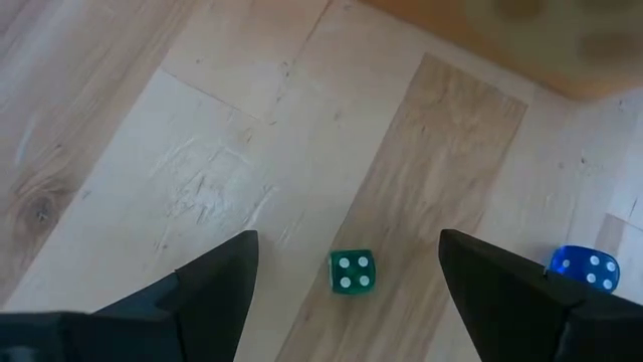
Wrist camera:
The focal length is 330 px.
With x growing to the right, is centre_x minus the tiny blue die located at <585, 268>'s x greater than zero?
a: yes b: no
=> b
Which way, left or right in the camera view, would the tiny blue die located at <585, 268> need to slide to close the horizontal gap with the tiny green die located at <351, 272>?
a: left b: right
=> a
